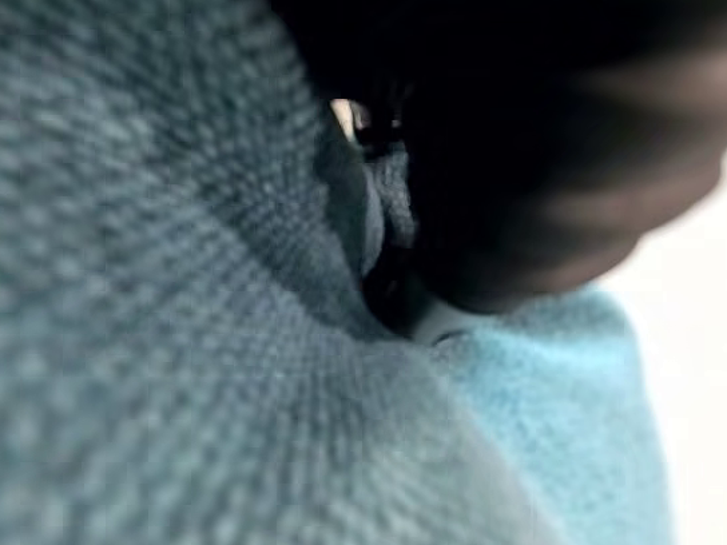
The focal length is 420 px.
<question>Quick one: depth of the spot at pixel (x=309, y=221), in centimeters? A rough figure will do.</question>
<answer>8 cm</answer>
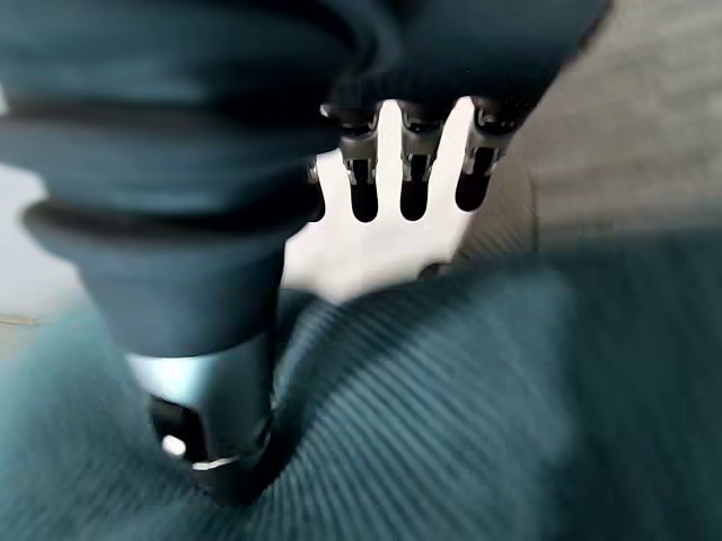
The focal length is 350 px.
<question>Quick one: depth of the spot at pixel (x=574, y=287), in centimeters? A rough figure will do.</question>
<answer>8 cm</answer>
